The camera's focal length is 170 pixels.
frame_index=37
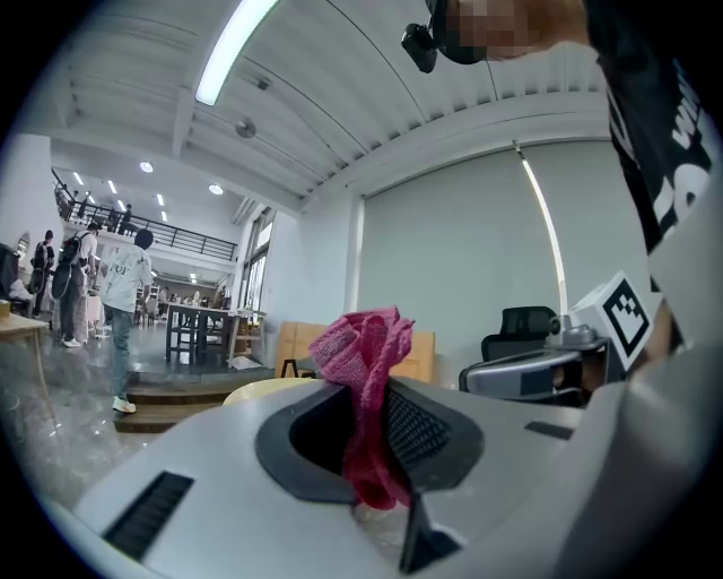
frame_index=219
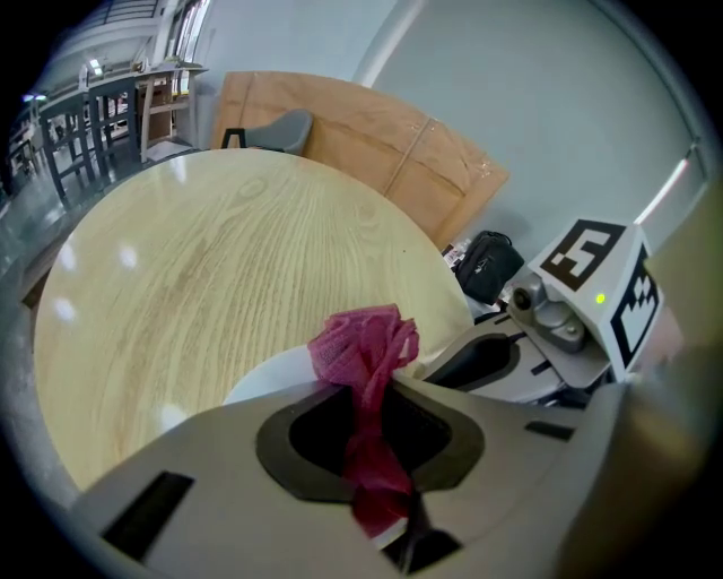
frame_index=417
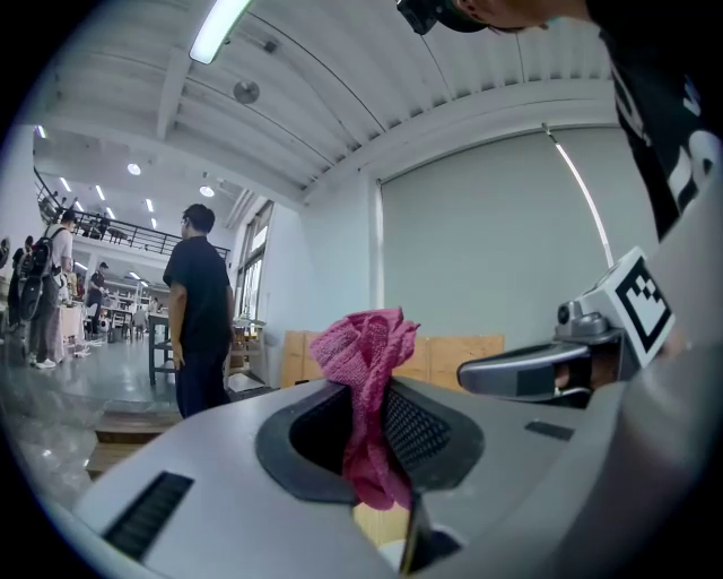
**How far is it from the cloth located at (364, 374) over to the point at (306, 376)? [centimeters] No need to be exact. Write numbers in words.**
one hundred sixty-eight centimetres

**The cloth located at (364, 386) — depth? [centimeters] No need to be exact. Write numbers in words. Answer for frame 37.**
eight centimetres

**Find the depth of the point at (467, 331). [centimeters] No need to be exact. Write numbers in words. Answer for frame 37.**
one hundred nine centimetres

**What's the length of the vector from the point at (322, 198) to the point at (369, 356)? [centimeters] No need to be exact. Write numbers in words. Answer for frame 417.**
two hundred thirty-two centimetres

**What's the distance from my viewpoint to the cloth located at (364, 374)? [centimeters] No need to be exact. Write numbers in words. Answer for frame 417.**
nine centimetres

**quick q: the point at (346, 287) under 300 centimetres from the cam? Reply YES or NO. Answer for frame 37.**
YES

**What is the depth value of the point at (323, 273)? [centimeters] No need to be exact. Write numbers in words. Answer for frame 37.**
one hundred ninety-one centimetres

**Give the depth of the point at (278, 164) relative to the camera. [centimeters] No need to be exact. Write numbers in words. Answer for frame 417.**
one hundred sixty-nine centimetres

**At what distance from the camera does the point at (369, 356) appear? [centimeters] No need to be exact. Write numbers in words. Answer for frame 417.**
nine centimetres

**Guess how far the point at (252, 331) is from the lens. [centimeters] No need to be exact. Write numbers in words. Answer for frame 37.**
two hundred forty-four centimetres

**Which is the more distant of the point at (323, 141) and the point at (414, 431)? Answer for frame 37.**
the point at (323, 141)

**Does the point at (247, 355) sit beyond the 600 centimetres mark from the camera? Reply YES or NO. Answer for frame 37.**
NO

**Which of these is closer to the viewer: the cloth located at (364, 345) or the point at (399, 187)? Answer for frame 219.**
the cloth located at (364, 345)

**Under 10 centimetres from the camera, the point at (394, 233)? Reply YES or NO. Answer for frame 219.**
NO

